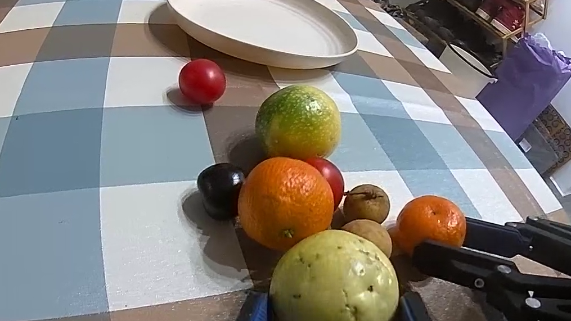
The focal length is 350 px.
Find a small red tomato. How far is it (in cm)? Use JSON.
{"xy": [201, 81], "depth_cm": 19.1}
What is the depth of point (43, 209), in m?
0.120
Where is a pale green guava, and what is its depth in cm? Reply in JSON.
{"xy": [335, 294], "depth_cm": 10.4}
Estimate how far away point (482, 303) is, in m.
0.204
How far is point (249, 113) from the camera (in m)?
0.222
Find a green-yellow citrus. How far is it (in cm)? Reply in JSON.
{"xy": [299, 129], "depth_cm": 17.2}
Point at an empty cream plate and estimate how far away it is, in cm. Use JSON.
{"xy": [259, 21], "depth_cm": 31.4}
